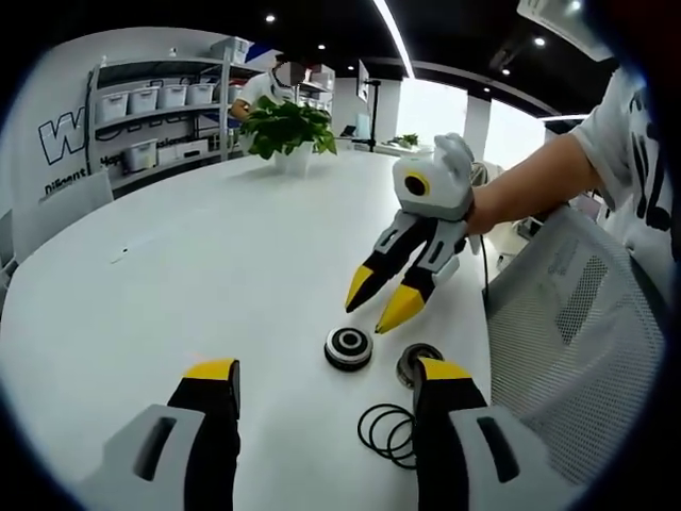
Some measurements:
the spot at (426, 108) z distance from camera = 155 in
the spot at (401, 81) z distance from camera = 149 in
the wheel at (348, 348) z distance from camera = 7 in
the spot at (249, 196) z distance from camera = 22 in
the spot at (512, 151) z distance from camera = 136 in
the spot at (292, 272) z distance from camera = 12 in
